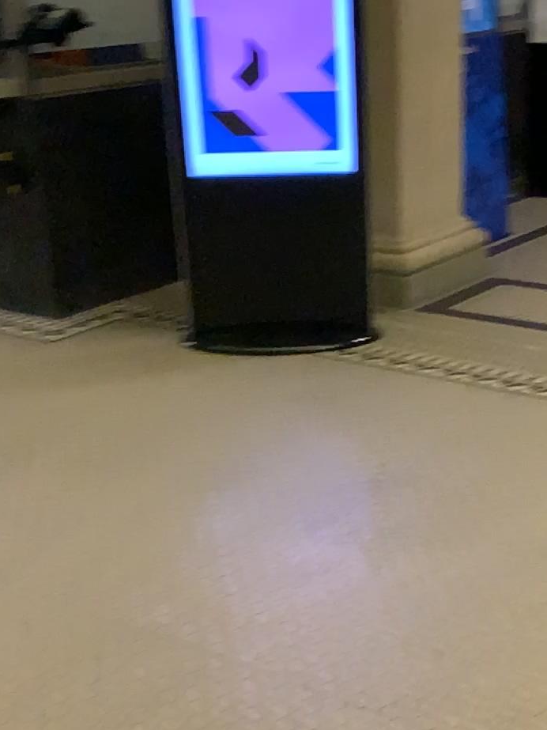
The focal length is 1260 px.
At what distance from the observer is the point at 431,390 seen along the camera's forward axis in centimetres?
443

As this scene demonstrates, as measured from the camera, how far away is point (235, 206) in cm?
486

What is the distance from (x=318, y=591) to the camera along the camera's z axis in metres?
3.05

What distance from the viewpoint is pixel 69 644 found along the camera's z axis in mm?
2886

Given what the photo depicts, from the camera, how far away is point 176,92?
491 centimetres

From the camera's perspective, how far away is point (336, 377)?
181 inches

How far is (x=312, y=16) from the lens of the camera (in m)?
4.75

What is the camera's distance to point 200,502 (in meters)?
3.61

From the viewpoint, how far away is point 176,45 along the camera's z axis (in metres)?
4.84
